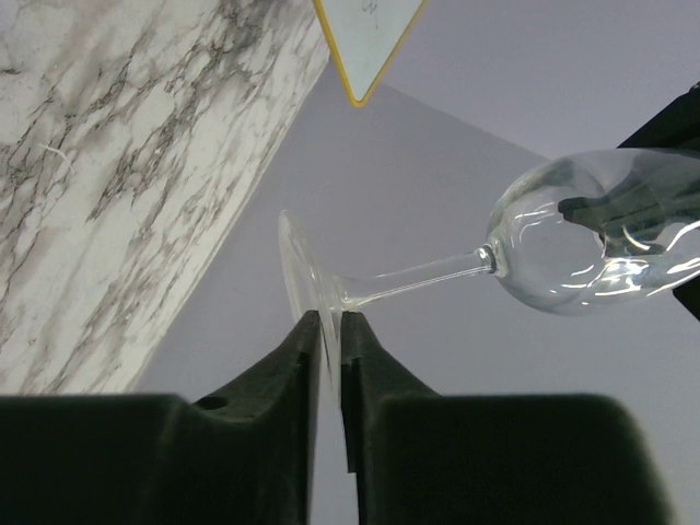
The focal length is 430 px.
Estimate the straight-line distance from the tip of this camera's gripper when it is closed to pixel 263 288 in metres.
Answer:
0.578

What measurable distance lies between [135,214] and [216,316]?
0.315 m

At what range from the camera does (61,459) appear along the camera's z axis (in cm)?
3.1

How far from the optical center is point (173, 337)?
26.04 inches

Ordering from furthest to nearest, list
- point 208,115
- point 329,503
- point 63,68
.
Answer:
point 329,503 > point 208,115 > point 63,68

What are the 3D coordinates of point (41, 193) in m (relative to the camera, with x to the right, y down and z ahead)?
(-0.198, -0.045, 0.270)

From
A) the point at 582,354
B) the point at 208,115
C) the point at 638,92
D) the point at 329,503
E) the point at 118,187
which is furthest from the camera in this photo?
the point at 582,354

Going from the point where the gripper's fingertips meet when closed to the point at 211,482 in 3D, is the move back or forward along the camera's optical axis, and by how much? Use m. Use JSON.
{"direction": "back", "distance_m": 0.111}

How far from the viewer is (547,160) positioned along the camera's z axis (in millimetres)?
882

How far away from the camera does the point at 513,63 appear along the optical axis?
0.729 m

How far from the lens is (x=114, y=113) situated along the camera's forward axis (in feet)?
0.993

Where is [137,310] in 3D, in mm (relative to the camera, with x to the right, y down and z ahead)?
(-251, 53, 501)

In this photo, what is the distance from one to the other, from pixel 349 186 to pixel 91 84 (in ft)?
1.810

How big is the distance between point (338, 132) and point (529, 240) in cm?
71.0

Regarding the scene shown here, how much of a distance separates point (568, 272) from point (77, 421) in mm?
172

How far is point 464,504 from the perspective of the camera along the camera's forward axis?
0.098 ft

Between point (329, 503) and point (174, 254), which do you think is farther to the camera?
point (329, 503)

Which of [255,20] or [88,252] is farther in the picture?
[255,20]

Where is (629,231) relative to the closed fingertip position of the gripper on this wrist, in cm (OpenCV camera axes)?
(11.7, -3.1, 2.0)

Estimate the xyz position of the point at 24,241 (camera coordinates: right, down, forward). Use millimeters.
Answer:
(-212, -15, 276)

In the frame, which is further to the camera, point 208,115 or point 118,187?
point 208,115

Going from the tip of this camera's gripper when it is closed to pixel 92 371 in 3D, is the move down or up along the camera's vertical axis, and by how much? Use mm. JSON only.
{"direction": "down", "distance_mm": 96}

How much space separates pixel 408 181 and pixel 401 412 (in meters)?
0.811

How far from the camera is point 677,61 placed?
0.620 meters

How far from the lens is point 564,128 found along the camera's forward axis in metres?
0.803

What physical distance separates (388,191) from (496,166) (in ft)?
0.777

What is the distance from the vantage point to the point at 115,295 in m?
0.430
